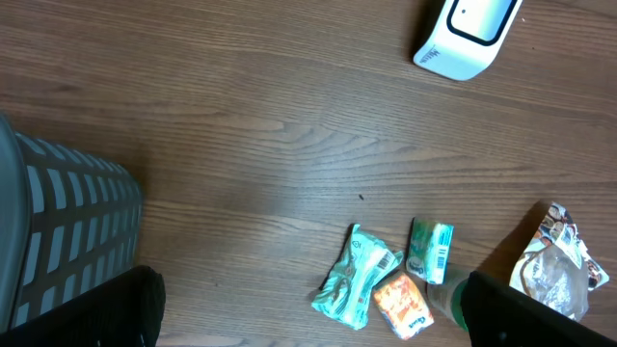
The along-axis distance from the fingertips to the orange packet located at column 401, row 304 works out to 22.0 cm.
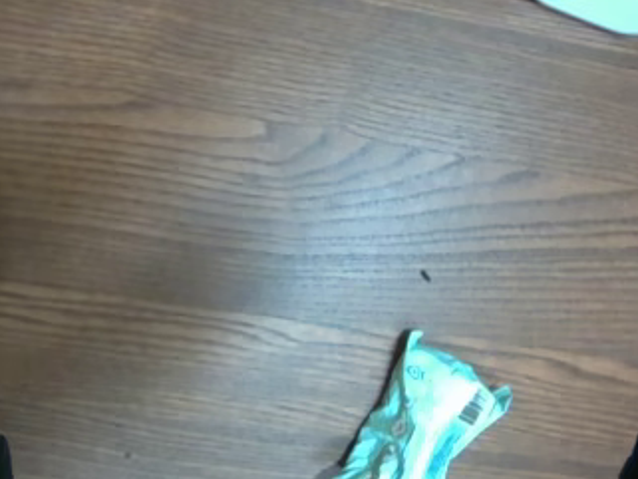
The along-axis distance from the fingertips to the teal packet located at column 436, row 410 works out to 23.6 cm.
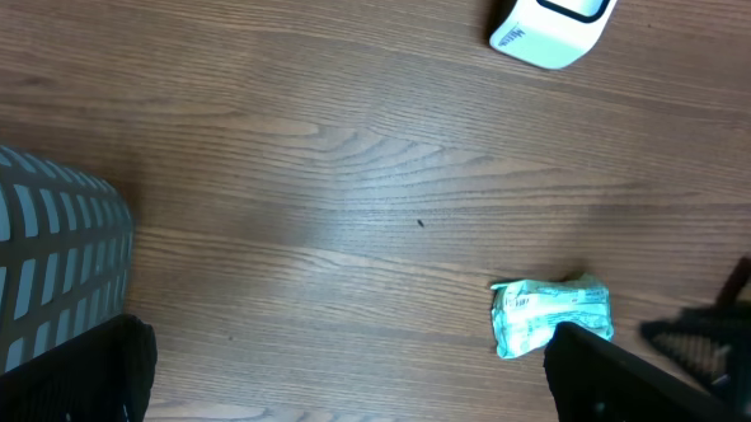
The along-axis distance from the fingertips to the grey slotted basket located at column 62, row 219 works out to 12.1 cm.
